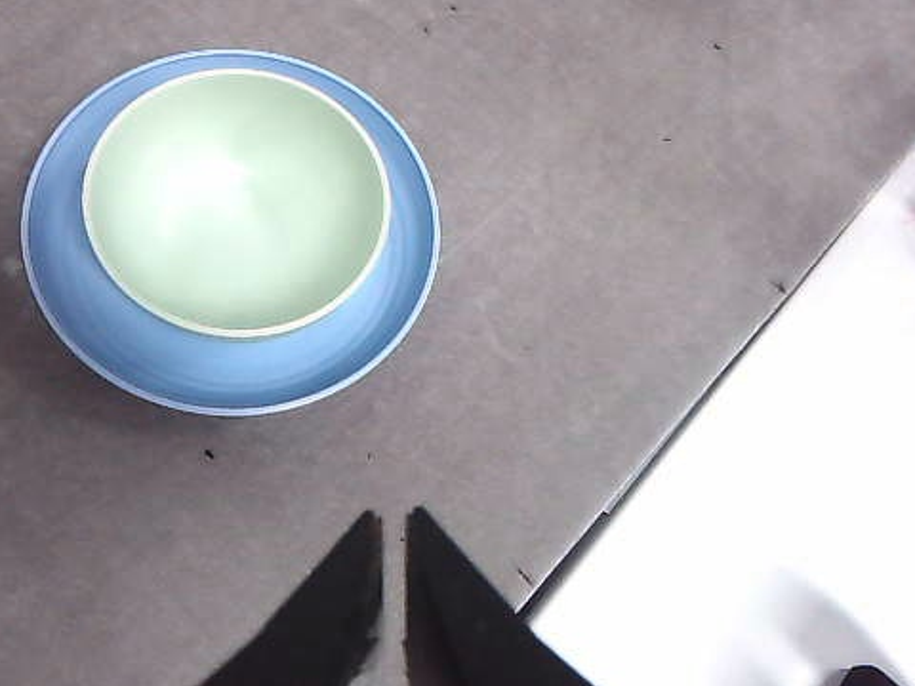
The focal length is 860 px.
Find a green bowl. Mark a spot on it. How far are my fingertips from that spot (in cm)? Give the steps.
Where the fingertips would meet: pixel (402, 536), depth ≈ 12.3 cm
Green bowl: pixel (235, 199), depth ≈ 45.5 cm
Ahead = object depth - fingertip depth = 45.5 - 12.3 = 33.2 cm
Right of the fingertips ≈ -8.5 cm
Down from the fingertips ≈ -9.8 cm
Distance = sqrt(ahead^2 + right^2 + down^2) = sqrt(33.2^2 + (-8.5)^2 + (-9.8)^2) = 35.6 cm
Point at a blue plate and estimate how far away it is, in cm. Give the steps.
Pixel: (176, 366)
Opposite edges: (21, 232), (437, 232)
Size in pixels = 437 - 21 = 416 px
Actual size ≈ 19.8 cm
Depth = focal length * actual size / size in pixels = 860 * 19.8 / 416 = 40.9 cm
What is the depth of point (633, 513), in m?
0.42
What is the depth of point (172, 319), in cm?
39.6
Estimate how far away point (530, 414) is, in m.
0.43
